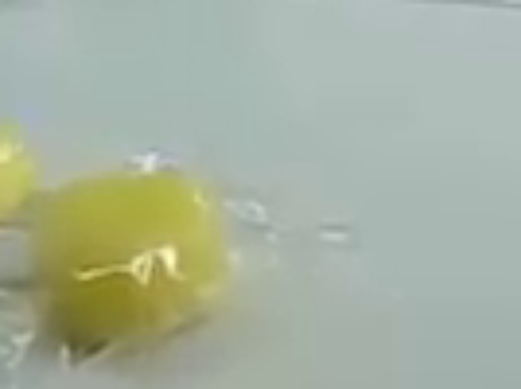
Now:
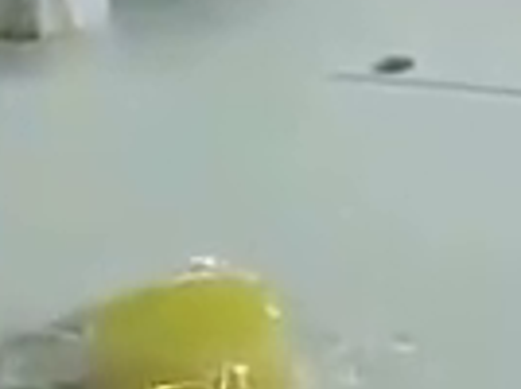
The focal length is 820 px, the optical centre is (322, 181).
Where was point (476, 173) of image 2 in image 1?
[426, 74]
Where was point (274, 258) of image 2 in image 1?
[222, 159]
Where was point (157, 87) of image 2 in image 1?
[114, 9]
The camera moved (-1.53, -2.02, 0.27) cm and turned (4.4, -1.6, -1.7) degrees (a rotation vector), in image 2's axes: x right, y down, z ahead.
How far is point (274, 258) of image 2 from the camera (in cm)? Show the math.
Same point in image 1: (222, 159)
Lens distortion: small
Corrected for the turn = (222, 159) rotated by (-4.4, 1.6, 1.7) degrees = (245, 219)
Parallax in y = 219 − 258 = -39 px
Pixels from centre = 219 − 181 = 38 px
Depth = (focal length × move down − pixels from centre × move ahead) / parallax = (820 × (-2.02) − 38 × 0.27) / (-39) = (-1656.4 − 10.26) / (-39) = -1666.66 / (-39) = 42.7 cm
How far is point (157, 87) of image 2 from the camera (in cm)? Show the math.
Same point in image 1: (114, 9)
Lens distortion: too large to triangulate
Depth ≈ 69.0 cm
